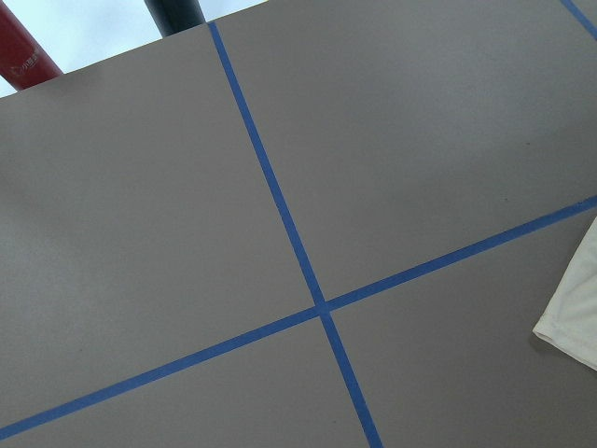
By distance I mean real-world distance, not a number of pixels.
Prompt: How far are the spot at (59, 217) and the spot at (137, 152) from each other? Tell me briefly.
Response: Approximately 10.9 cm.

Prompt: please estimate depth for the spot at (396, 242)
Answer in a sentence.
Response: I'd say 41.9 cm.

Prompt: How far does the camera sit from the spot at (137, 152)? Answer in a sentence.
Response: Its depth is about 49.2 cm.

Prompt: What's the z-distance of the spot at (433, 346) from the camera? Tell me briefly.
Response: 37.9 cm.

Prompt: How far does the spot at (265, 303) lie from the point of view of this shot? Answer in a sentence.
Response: It's about 40.9 cm away.

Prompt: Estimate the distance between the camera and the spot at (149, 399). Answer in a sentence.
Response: It's 38.8 cm away.

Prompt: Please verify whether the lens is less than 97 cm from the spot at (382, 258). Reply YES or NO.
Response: YES

